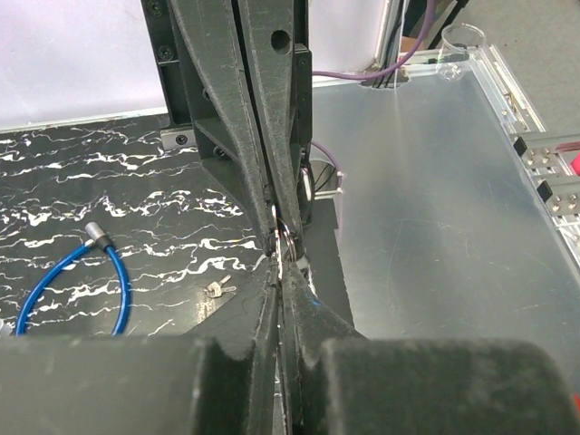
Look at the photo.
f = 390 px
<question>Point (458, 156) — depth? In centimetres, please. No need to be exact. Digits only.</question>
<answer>78</answer>
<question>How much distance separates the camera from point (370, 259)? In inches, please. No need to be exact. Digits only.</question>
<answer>26</answer>
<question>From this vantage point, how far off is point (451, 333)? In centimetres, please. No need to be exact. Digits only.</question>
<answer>59</answer>
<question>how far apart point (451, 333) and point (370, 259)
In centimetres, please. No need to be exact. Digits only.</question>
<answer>17</answer>
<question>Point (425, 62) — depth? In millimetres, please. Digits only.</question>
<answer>906</answer>
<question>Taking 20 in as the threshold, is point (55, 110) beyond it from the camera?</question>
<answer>yes</answer>
